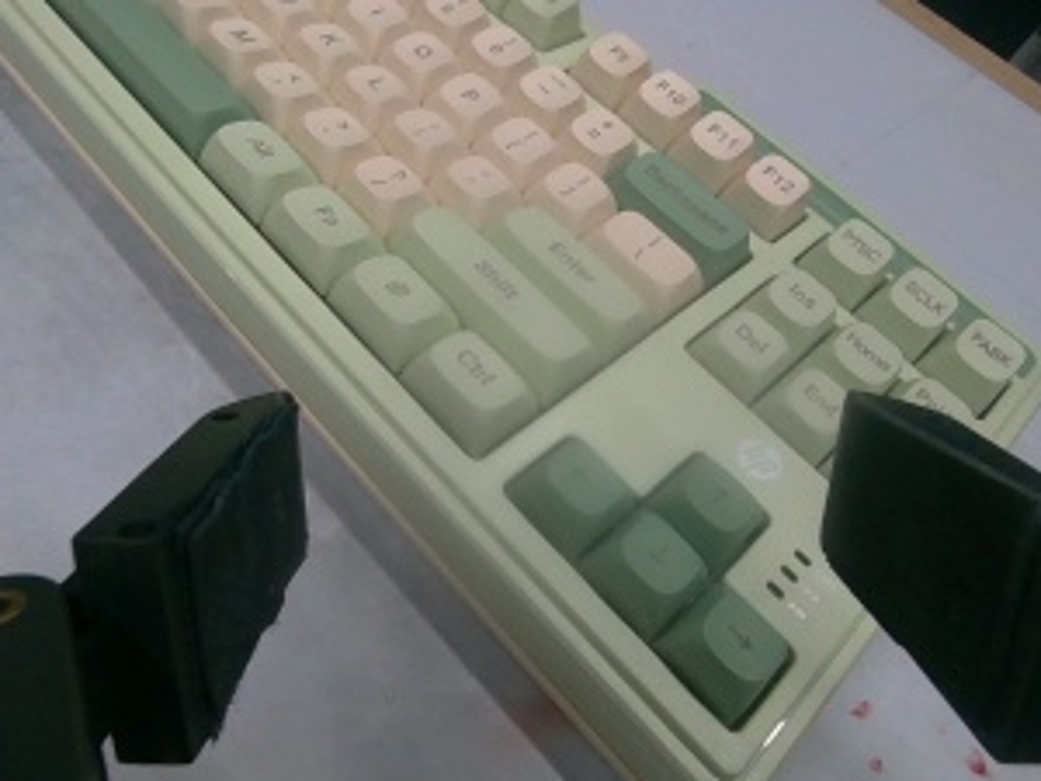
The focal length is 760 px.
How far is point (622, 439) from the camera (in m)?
0.152
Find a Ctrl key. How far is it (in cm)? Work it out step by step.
Position in the image: (459, 376)
Edges: (431, 348), (509, 432)
Span in pixels = √((509 − 431)² + (432 − 348)²) = 115 px
Real span ≈ 2.2 cm
Depth = focal length × real span ÷ span in pixels = 760 × 2.2 ÷ 115 = 14.5 cm
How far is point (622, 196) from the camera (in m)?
0.185
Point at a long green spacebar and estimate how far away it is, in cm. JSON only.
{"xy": [178, 85], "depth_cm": 16.8}
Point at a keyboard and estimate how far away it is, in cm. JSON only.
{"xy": [570, 303], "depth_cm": 16.1}
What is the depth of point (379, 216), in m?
0.163
